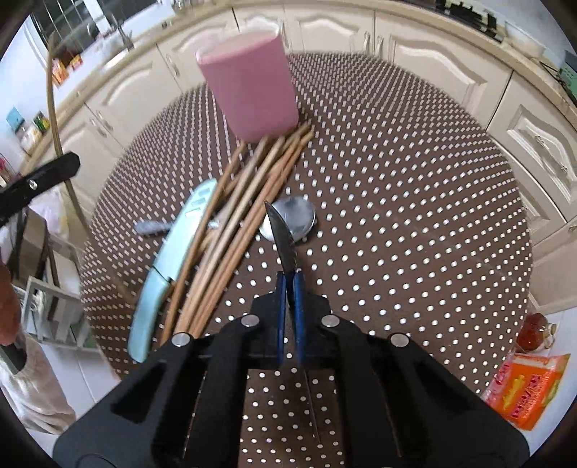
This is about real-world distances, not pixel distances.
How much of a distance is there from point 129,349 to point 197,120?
0.271 meters

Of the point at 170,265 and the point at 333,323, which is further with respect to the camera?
the point at 170,265

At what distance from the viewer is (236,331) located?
0.070 m

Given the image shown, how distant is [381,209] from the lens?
15.4cm

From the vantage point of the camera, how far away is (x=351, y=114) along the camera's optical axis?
0.203 metres

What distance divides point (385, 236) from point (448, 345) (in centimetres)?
9.3

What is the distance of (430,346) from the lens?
107 millimetres

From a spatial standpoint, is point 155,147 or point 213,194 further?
point 155,147

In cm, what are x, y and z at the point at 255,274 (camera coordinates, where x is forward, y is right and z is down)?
(14.9, -2.3, 3.6)

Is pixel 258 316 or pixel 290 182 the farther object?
pixel 290 182

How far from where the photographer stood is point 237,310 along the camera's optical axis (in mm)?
140

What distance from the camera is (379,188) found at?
16.2 cm

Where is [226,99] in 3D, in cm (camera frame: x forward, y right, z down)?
(15.5, -5.1, -10.0)

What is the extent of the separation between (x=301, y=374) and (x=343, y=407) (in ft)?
0.289

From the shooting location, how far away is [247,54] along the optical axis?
12.4 cm

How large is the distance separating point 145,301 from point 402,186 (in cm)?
23.2

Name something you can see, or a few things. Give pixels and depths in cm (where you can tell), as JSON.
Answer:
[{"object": "cup", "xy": [248, 86], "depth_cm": 14.8}, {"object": "pale blue knife", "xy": [172, 252], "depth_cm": 16.0}, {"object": "spoon", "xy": [296, 220], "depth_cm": 15.5}, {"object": "dark-handled fork", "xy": [282, 238], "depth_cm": 12.4}, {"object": "orange packet", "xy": [530, 389]}, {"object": "dotted table", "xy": [397, 216], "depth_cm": 14.9}]

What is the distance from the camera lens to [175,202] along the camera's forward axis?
19.1 cm
